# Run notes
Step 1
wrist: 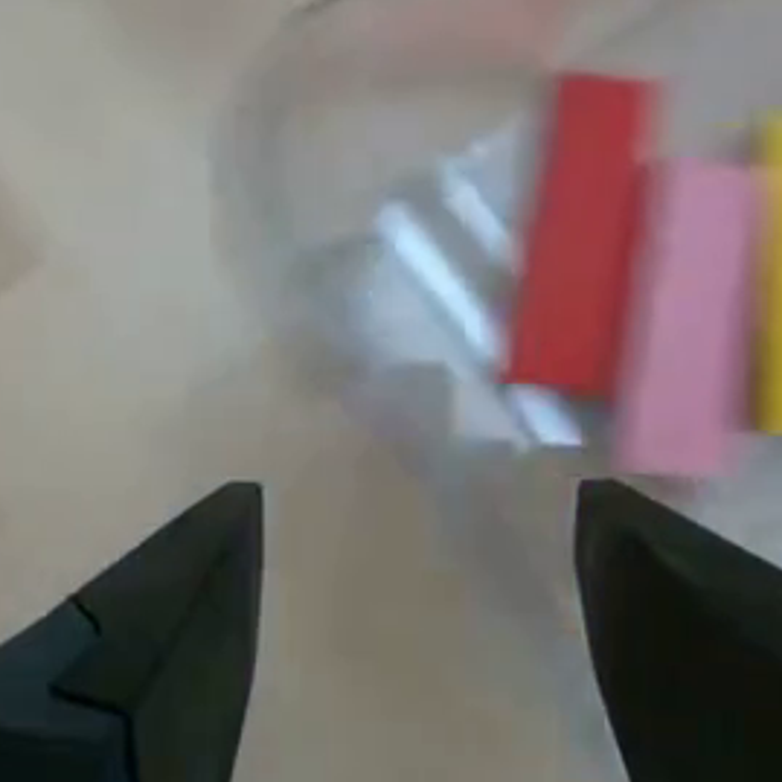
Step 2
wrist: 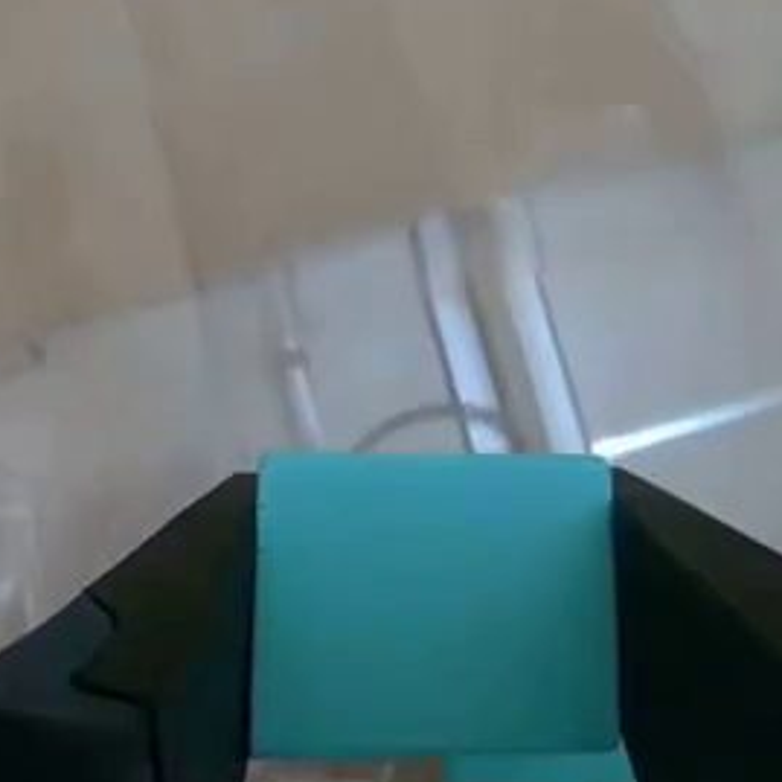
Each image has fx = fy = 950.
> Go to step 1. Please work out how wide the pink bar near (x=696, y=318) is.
around 0.028 metres
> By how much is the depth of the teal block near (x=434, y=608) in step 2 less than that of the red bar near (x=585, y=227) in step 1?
0.133 metres
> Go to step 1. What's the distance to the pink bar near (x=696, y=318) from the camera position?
around 0.214 metres
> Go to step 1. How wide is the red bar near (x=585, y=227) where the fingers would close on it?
around 0.025 metres
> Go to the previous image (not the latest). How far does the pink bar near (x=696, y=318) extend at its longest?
around 0.072 metres
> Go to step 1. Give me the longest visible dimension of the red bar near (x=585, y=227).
around 0.075 metres
